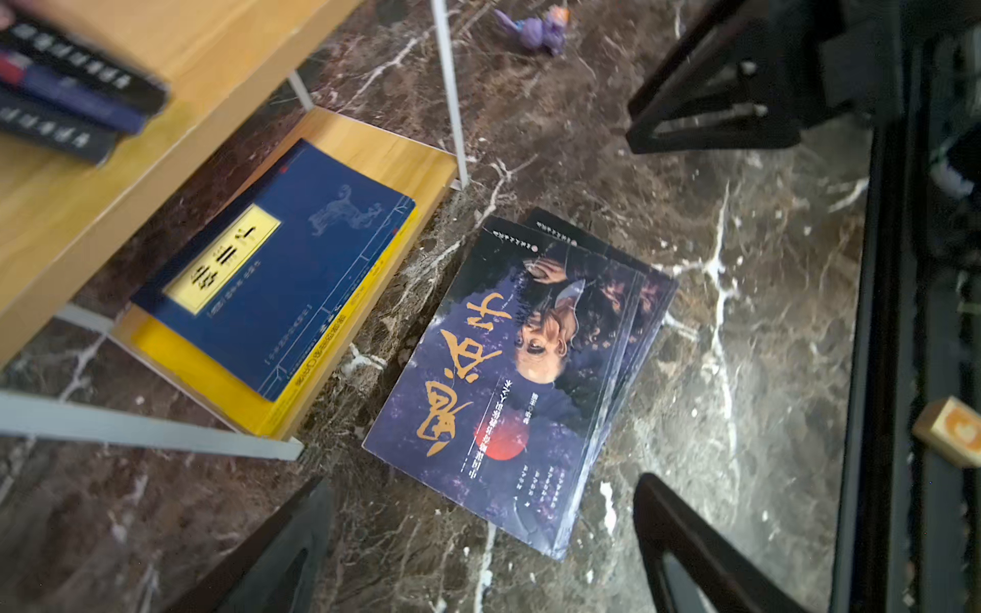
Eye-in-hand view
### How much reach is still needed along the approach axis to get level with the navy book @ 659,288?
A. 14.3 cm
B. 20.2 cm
B.

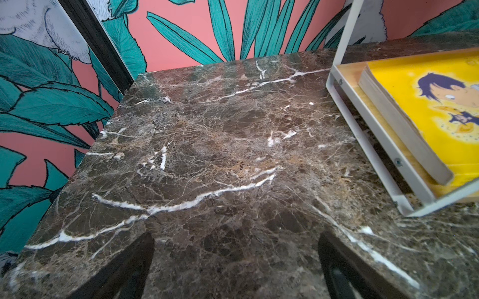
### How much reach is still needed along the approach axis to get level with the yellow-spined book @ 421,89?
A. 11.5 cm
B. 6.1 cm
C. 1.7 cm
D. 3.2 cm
A.

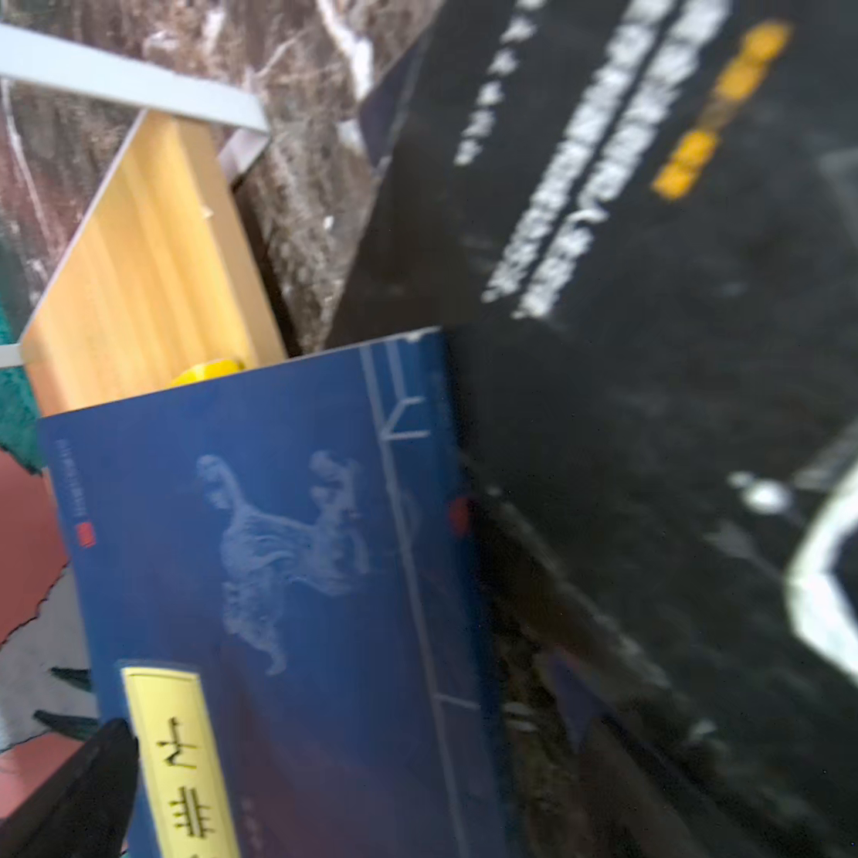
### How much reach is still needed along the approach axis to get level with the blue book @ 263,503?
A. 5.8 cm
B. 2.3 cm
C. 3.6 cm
C.

